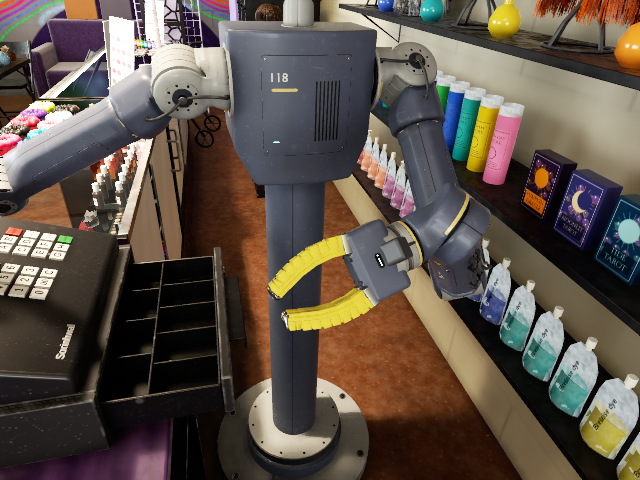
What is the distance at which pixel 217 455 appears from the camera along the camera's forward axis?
1.55m

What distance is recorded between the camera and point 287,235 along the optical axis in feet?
3.50

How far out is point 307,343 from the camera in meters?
1.27

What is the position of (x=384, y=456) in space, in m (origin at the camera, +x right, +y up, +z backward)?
(0.230, -0.771, -1.564)

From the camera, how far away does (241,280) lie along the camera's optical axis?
242.4cm

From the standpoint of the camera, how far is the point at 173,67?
78.3cm

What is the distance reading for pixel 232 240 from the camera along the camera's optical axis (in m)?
2.78

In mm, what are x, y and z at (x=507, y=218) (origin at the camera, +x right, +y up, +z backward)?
(448, 51, -1048)

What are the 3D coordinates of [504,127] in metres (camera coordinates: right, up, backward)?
(0.476, 0.290, -1.134)

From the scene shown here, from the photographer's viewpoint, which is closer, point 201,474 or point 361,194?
point 201,474

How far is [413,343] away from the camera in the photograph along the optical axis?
2.05 m

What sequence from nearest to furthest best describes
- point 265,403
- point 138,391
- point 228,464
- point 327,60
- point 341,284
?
point 138,391 → point 327,60 → point 228,464 → point 265,403 → point 341,284

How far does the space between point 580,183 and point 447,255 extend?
0.56m

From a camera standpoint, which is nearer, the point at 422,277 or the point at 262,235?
the point at 422,277

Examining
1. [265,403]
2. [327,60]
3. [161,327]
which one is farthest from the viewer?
[265,403]

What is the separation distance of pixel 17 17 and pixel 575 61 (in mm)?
6399

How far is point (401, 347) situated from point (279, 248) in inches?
45.24

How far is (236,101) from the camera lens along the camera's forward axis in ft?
2.82

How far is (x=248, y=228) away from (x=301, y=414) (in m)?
1.68

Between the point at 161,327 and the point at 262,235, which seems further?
the point at 262,235

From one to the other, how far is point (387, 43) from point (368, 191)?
85.6 cm

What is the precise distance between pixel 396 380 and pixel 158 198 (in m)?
1.20

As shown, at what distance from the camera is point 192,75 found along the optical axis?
794 millimetres
